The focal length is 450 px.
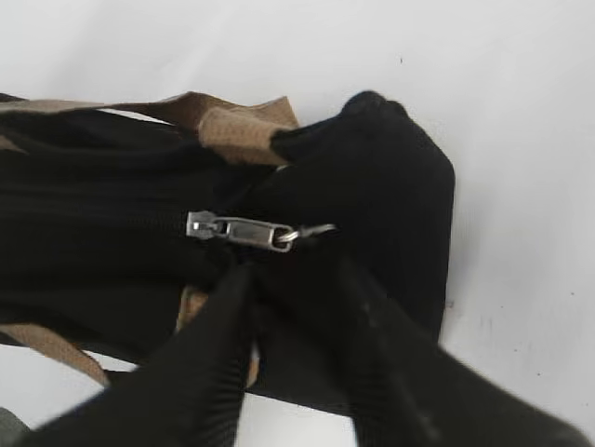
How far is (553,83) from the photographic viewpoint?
11.17 inches

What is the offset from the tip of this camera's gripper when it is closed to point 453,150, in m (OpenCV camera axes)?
(0.100, -0.062, 0.175)

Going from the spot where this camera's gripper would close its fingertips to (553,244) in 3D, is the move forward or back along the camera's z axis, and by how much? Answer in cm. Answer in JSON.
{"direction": "forward", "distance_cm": 14.9}

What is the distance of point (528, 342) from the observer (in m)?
0.267

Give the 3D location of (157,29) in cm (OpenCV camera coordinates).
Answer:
(-11.8, -14.7, 38.3)

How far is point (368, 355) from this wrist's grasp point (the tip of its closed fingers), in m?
0.039

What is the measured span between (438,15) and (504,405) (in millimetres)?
301

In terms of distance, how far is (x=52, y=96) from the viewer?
0.409 m

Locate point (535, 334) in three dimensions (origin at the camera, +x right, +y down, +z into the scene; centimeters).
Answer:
(13.6, 7.4, 26.6)

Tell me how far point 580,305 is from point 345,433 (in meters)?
0.160

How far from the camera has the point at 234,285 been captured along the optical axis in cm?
10.4

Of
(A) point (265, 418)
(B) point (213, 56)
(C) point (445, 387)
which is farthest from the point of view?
(B) point (213, 56)

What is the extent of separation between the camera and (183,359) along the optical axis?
0.076 metres

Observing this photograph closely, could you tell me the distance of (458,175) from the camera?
0.957 ft

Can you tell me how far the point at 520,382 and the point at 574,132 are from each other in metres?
0.151

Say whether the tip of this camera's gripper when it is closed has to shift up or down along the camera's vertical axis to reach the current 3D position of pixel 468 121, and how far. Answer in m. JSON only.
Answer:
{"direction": "up", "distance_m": 0.080}

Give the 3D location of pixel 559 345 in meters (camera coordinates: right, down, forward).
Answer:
(0.148, 0.079, 0.262)

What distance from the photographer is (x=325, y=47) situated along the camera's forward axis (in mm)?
333

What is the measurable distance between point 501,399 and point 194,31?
0.367 m

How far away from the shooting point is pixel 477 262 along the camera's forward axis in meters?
0.282

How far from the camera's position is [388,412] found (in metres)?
0.070

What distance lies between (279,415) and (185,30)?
301 millimetres

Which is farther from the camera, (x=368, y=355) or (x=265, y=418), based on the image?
(x=265, y=418)

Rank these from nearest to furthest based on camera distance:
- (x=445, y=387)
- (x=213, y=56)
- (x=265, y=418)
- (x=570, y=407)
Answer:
(x=445, y=387), (x=570, y=407), (x=265, y=418), (x=213, y=56)

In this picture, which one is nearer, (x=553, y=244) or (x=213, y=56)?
(x=553, y=244)

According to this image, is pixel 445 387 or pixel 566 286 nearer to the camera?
pixel 445 387
